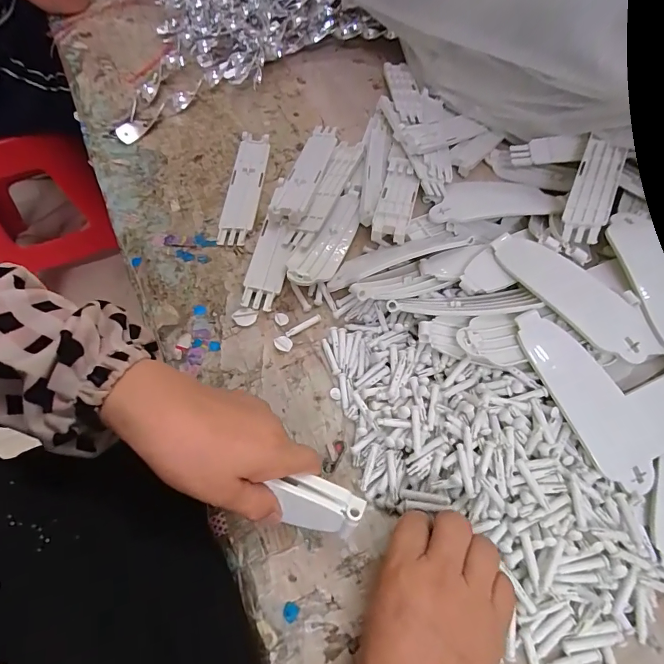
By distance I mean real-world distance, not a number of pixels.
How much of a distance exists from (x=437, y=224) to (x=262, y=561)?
378mm

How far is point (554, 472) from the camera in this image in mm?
306

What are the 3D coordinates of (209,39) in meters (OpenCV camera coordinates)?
(-0.201, -0.481, 0.656)

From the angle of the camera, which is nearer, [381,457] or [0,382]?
[0,382]

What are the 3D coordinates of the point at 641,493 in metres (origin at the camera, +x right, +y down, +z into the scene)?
(0.239, 0.125, 0.309)

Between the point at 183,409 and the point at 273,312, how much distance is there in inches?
7.05

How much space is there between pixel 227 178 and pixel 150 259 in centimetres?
15.4

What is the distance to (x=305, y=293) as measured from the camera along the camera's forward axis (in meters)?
0.419

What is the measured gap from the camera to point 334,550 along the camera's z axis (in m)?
0.305

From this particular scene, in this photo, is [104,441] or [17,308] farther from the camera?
[104,441]

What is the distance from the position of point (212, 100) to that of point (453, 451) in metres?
0.593

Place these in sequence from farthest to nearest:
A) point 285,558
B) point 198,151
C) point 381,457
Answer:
point 198,151, point 381,457, point 285,558

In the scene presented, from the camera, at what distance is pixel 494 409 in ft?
1.056

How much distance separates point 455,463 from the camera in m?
0.315

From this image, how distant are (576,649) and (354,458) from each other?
0.198 metres

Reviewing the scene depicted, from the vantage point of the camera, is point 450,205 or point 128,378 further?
point 450,205

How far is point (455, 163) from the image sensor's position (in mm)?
530

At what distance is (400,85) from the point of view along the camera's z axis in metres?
0.621

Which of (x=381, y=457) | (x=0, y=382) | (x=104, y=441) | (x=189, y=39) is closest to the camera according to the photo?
(x=0, y=382)

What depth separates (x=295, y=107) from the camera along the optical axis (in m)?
0.608

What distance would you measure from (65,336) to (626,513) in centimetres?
40.4

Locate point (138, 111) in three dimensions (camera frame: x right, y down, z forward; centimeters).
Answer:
(-27.4, -31.3, 56.6)

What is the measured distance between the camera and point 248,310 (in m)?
0.402
